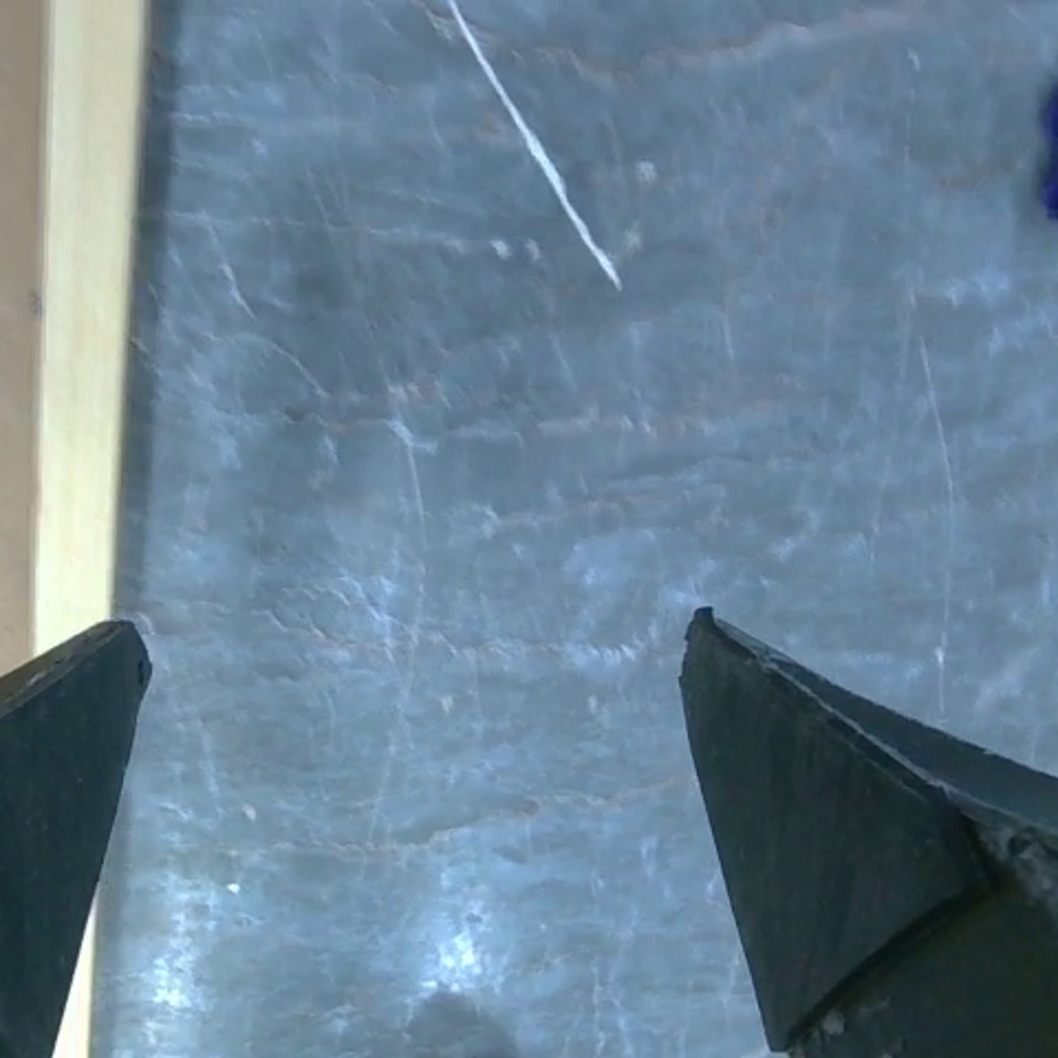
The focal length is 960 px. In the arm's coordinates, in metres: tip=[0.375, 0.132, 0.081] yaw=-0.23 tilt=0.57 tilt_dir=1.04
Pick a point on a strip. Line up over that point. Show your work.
Strip: pixel (84, 331)
Going straight down, the gripper lands at: (351, 497)
Offset right in the picture ≈ -0.053 m
Offset up in the picture ≈ 0.040 m
Picture right, in the arm's axes = (cos(yaw), sin(yaw)) = (cos(-0.23), sin(-0.23)) = (0.974, -0.228)
Picture up, in the arm's axes = (-sin(yaw), cos(yaw)) = (0.228, 0.974)
Move = offset right × picture right + offset up × picture up = -0.053 × (0.974, -0.228) + 0.040 × (0.228, 0.974) = (-0.043, 0.051) m
Target = tip + move = (0.375, 0.132) + (-0.043, 0.051) = (0.332, 0.183) m
Length of the move = √((-0.043)² + 0.051²) = 0.067 m
Lined up before the move (within 0.02 m)? 0.067 ≥ 0.02, so no
